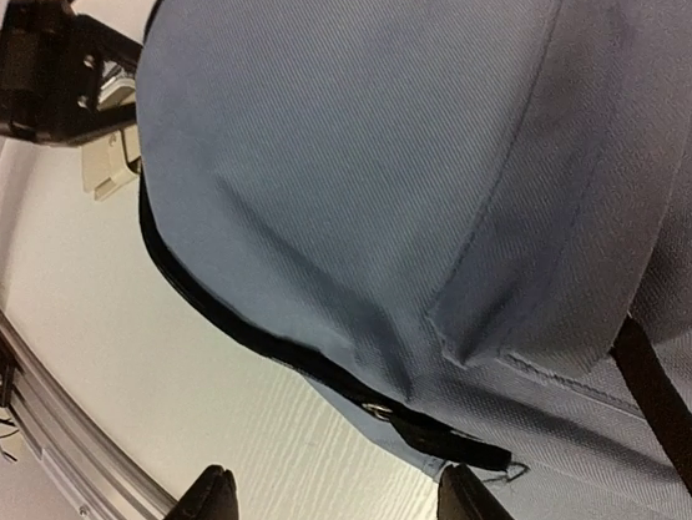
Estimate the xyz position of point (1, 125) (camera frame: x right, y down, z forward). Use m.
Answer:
(-0.153, -0.061, 0.143)

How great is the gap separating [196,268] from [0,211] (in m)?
0.496

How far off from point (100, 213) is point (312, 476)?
29.1 cm

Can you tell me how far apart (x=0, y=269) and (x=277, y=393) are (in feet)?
1.466

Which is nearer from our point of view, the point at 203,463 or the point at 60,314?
the point at 203,463

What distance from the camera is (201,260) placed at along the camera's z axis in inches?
6.89

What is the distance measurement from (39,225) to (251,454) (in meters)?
0.357

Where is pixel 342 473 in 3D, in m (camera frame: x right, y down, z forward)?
(-0.002, 0.126, 0.234)

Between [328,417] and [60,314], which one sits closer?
[328,417]

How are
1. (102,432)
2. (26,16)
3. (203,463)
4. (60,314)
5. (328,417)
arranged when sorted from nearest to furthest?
(26,16)
(328,417)
(203,463)
(102,432)
(60,314)

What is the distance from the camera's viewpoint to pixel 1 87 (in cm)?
13.7

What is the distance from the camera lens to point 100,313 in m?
0.332

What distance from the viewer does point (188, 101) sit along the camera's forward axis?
165mm

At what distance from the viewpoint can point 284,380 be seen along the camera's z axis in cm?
25.6

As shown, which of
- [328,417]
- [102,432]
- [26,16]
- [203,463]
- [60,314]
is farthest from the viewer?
[60,314]

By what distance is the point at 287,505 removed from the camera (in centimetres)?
24.5

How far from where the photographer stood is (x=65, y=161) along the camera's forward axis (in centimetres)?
39.0

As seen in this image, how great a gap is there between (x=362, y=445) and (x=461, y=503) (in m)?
0.169

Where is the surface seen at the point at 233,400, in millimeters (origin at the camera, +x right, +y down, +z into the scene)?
(-74, 93, 268)

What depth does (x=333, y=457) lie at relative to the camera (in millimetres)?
237

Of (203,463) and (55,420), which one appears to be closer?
(203,463)

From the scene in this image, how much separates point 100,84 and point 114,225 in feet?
0.599

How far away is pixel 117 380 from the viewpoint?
315mm
